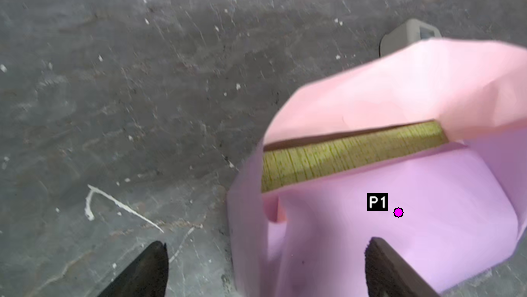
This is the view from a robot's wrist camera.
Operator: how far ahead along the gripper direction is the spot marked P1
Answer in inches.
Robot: 0.9 in.
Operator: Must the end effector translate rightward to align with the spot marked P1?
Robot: Yes.
